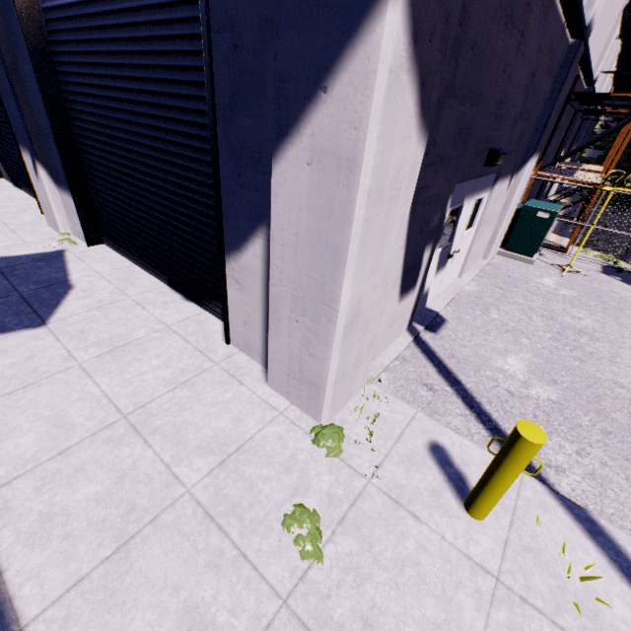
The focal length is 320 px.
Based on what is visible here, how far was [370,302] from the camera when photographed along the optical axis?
3.27 meters

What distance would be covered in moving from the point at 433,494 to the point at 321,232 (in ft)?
9.19

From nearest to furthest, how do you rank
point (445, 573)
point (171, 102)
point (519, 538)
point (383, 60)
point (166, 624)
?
point (383, 60), point (166, 624), point (445, 573), point (519, 538), point (171, 102)

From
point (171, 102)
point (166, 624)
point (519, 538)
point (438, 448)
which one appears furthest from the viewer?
point (171, 102)

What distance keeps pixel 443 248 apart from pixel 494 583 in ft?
15.5

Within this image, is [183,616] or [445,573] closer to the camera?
[183,616]

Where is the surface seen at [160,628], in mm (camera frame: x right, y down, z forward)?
(-1081, 2180, 2197)

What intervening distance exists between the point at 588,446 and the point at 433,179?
392 centimetres

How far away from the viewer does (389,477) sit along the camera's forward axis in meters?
3.28

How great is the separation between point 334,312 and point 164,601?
2568 mm

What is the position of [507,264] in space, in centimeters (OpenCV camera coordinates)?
(567, -150, 933)

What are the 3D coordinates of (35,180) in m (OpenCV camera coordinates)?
(-6.47, -3.12, 7.30)

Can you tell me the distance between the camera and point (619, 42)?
1602cm

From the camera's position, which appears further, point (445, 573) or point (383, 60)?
point (445, 573)

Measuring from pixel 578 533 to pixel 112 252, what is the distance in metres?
8.89

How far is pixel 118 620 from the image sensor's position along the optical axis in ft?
7.25

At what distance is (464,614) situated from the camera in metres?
2.42

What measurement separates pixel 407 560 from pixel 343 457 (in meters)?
1.03

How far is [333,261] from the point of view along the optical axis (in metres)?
2.72

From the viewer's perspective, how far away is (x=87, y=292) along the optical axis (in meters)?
5.66

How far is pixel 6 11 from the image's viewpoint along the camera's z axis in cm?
541

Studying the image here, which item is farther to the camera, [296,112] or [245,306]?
[245,306]

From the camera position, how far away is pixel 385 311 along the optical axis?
445cm
